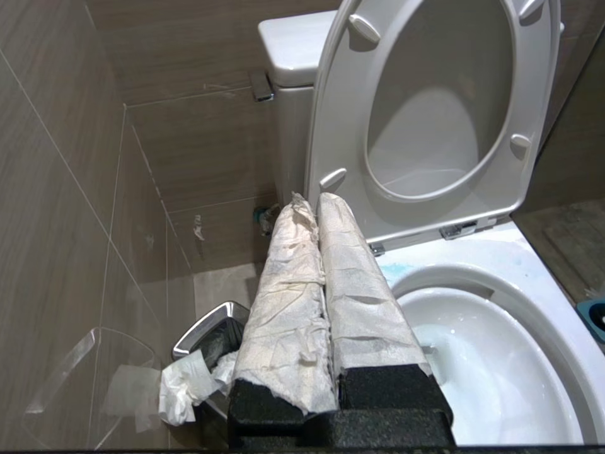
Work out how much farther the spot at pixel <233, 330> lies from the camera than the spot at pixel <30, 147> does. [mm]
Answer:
approx. 464 mm
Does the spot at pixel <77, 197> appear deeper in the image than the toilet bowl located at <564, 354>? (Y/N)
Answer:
N
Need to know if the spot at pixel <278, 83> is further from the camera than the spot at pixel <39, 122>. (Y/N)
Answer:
Y
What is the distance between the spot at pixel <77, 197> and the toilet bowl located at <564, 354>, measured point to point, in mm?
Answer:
approx. 721 mm
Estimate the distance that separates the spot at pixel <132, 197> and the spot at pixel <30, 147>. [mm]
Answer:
approx. 355 mm
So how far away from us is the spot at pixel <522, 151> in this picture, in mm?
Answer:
approx. 669 mm
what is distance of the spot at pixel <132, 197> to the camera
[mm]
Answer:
approx. 726 mm
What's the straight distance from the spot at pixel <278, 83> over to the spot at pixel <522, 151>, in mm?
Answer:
approx. 408 mm
